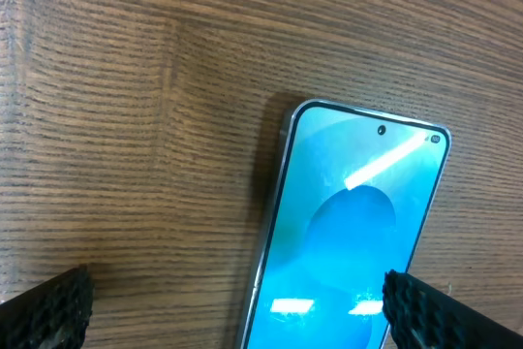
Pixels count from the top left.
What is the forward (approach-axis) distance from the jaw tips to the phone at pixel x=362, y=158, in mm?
The phone at pixel x=362, y=158: 31 mm.
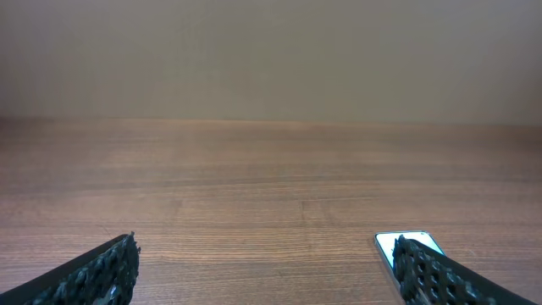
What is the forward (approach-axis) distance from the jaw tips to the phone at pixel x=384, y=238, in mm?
The phone at pixel x=384, y=238: 177 mm.
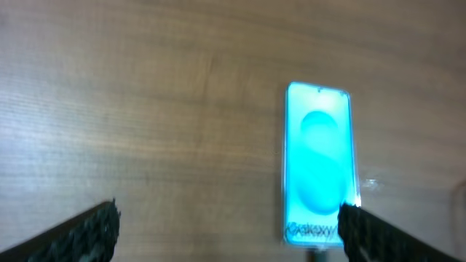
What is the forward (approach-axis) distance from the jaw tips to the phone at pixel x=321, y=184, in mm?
The phone at pixel x=321, y=184: 90 mm.
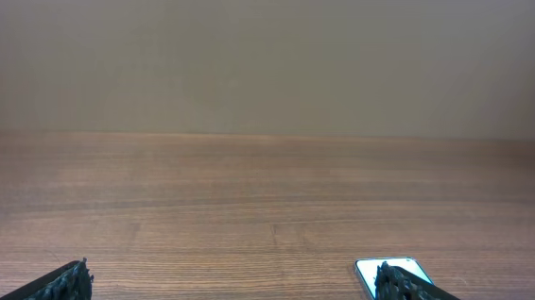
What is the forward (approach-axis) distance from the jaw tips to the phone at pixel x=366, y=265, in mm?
The phone at pixel x=366, y=265: 177 mm.
